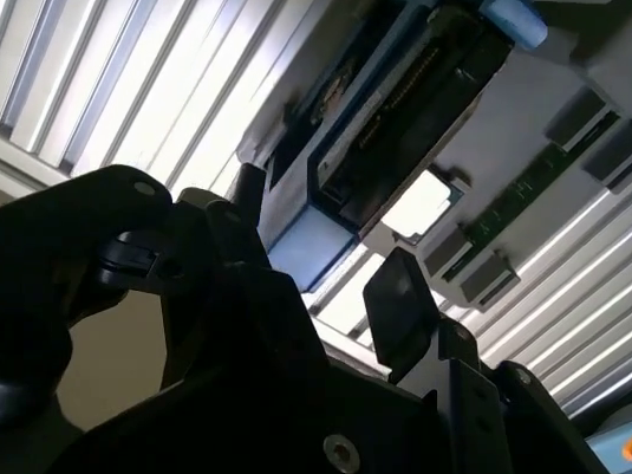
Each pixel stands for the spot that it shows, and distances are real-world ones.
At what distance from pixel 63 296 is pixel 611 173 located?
297 millimetres

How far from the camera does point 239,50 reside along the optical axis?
0.872ft

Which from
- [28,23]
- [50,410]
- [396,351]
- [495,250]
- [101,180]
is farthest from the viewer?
[495,250]

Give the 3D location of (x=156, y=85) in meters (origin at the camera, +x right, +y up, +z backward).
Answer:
(-0.094, 0.089, -0.274)

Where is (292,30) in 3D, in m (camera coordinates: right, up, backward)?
(-0.013, 0.115, -0.261)

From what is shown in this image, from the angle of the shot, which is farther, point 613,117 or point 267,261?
point 613,117

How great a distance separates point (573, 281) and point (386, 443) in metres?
0.330

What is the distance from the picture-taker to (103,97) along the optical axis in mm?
277

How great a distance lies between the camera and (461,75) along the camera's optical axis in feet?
0.416

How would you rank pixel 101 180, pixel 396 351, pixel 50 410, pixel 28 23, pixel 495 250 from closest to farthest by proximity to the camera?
pixel 50 410
pixel 101 180
pixel 396 351
pixel 28 23
pixel 495 250

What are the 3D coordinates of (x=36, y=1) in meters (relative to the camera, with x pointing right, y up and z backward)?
(-0.153, 0.129, -0.252)

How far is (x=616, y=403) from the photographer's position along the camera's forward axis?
412mm

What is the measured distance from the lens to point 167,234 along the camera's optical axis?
9.6 cm

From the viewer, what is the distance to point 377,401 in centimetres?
8.0

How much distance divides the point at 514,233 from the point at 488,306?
5.3 centimetres

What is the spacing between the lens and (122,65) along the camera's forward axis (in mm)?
268

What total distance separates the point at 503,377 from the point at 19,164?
311 mm

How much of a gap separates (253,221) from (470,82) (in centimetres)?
7.0

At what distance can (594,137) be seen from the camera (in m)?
0.263

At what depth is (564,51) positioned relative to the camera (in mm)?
151

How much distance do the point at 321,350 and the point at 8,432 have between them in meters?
0.047

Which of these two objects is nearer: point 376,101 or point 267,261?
point 267,261

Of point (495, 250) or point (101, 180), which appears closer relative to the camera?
point (101, 180)
